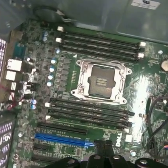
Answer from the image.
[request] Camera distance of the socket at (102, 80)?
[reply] Around 29 centimetres.
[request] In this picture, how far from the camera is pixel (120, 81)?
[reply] It's 28 centimetres away.
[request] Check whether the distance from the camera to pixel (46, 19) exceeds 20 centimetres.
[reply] yes
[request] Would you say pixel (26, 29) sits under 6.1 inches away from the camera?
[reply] no
